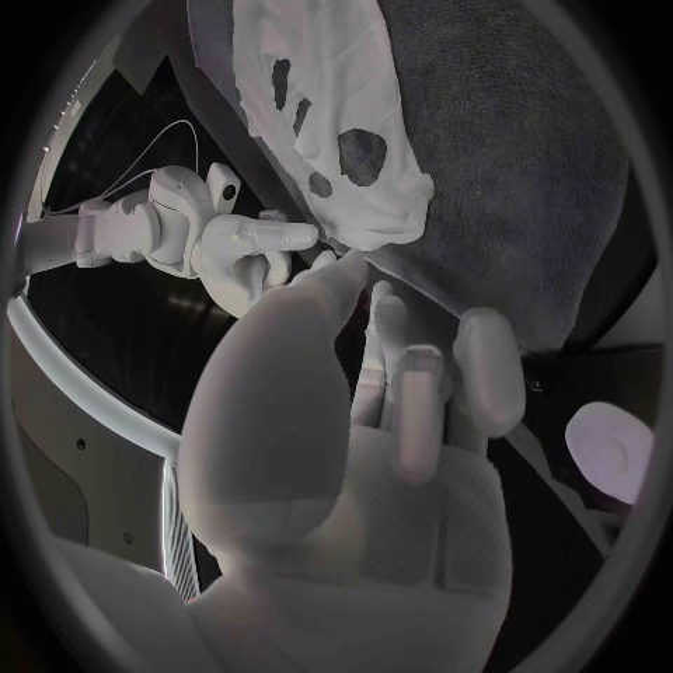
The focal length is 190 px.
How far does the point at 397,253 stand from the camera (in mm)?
140

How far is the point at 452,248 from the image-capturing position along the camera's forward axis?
8.8 centimetres

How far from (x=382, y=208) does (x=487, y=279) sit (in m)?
0.075

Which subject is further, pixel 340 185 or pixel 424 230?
pixel 340 185

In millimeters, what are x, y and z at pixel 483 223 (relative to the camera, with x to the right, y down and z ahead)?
(62, -40, 62)

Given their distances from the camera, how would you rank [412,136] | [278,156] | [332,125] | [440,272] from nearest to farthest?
[412,136] → [332,125] → [440,272] → [278,156]

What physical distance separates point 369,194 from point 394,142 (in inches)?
1.76

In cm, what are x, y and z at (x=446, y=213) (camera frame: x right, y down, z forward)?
(5.3, -4.9, 7.6)

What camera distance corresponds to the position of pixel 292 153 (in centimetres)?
14.5

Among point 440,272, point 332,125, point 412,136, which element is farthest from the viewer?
point 440,272

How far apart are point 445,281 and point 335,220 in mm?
118

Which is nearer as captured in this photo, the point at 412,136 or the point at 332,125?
the point at 412,136

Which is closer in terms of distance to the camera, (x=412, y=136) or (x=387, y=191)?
(x=412, y=136)

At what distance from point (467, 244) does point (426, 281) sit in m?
0.055

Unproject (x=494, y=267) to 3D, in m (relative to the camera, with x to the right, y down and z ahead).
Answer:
(0.075, -0.027, 0.070)

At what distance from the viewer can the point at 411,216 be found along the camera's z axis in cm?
9.7

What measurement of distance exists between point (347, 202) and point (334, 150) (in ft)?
0.141

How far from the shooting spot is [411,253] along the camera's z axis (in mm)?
124

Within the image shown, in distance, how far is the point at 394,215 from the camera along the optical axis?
0.109m

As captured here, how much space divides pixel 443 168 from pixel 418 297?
108 mm

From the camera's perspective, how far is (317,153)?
0.111 m

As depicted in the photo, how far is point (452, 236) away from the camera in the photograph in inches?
3.25

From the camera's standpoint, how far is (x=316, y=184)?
157 mm
